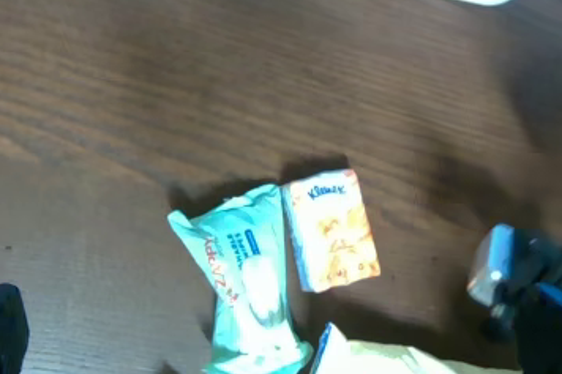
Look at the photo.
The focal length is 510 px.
Input: How long is the cream snack bag at (327, 213) physically, in inches? No need to be exact. Answer in JSON.
Output: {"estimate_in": 3}
Input: What's the depth to the green packet at (232, 237), in inches? No need to be exact. Answer in JSON.
Output: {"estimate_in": 12}
Input: What's the depth of the cream snack bag at (327, 213) in this frame, in inches? No need to be exact. Answer in JSON.
Output: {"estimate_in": 13}
